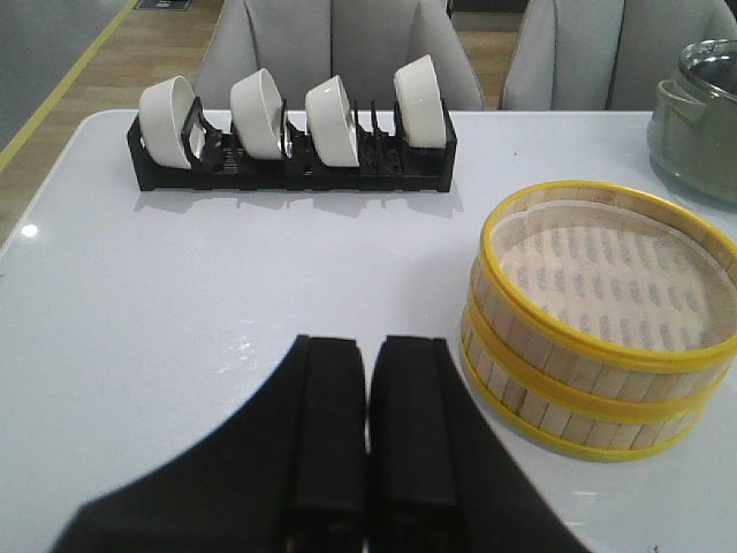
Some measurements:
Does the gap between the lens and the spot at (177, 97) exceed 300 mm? Yes.
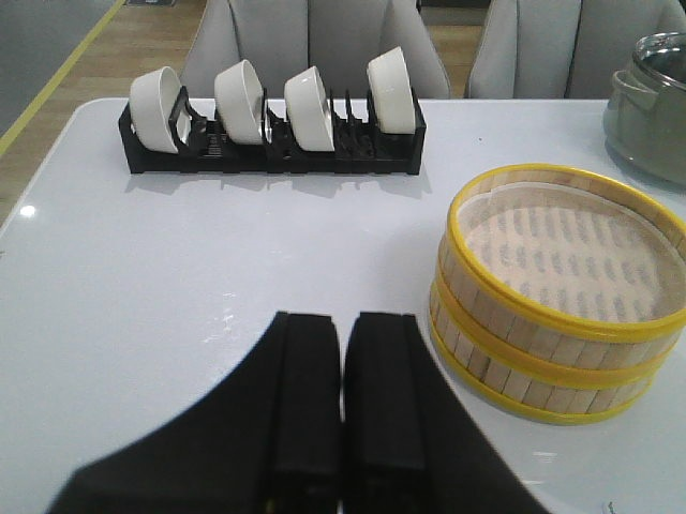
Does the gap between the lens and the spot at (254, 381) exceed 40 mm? Yes.
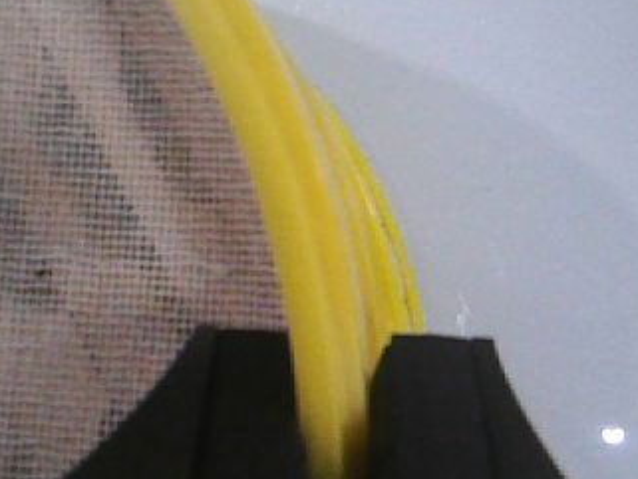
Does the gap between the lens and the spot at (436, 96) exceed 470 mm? No.
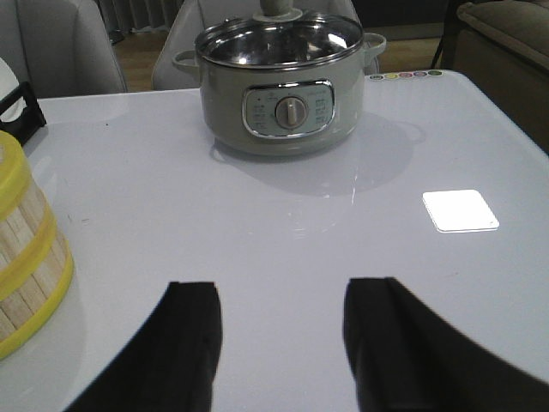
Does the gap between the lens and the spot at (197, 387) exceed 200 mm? No.
